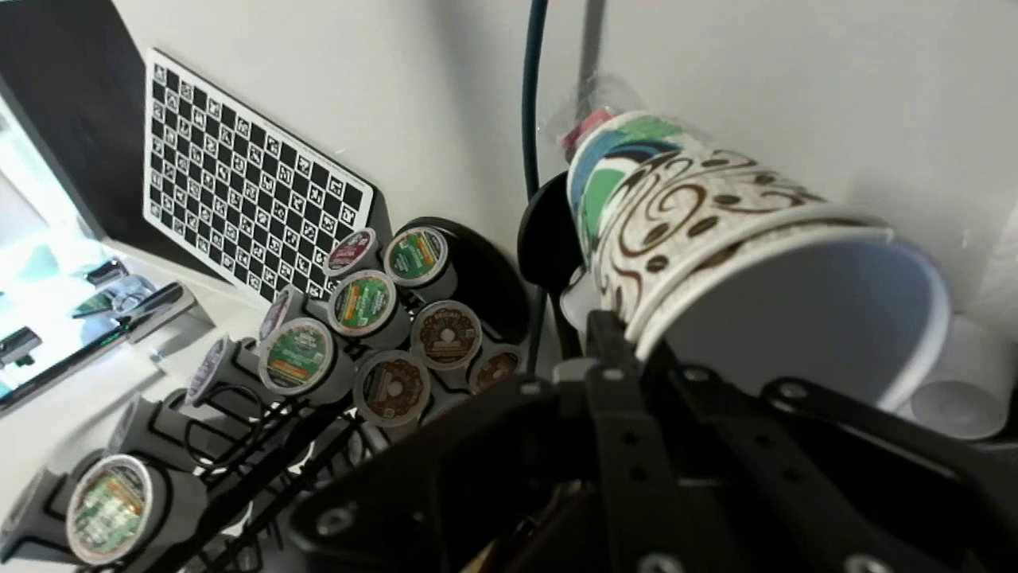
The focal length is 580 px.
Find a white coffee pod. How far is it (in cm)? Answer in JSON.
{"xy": [305, 368], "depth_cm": 36.0}
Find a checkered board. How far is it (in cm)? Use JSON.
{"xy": [256, 201], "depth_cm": 58.6}
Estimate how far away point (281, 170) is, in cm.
55.4
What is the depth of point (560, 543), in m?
0.084
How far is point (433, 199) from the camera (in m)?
0.479
